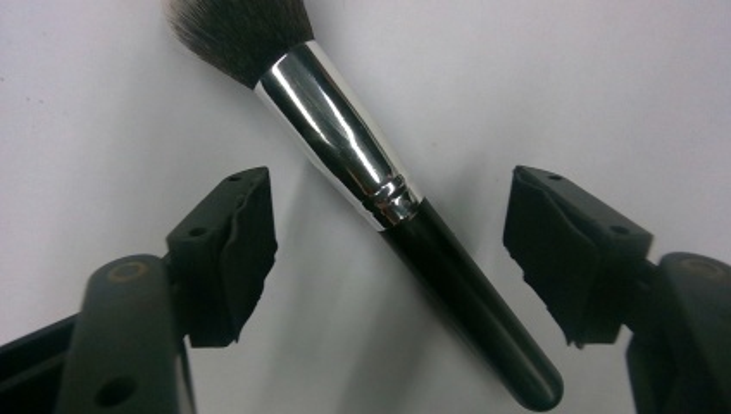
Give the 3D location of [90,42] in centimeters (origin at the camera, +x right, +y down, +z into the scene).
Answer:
(-7.9, -4.7, 10.7)

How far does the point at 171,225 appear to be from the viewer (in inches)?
4.60

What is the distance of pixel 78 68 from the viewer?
0.354ft

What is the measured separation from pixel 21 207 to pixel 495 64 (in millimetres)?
151

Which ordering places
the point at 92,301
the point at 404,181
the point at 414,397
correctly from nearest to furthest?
1. the point at 92,301
2. the point at 404,181
3. the point at 414,397

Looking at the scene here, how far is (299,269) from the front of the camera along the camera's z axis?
120 mm

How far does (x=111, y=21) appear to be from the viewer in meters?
0.106

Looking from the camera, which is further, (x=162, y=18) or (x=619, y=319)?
(x=162, y=18)

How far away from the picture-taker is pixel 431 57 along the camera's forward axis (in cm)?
10.9

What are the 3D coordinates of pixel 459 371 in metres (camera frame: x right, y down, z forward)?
(0.032, 0.056, 0.127)

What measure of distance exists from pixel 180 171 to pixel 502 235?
10.2cm

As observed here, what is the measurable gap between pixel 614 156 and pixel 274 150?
0.104 metres

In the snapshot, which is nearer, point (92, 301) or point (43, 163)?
point (92, 301)

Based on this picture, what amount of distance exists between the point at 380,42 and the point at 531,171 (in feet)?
0.183

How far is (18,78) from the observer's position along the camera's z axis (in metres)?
0.108

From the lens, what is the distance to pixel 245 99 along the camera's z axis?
11.0 centimetres

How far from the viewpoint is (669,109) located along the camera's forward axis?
0.112 m

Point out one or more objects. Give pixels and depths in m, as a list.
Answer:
- brush [380, 188]: 0.100 m
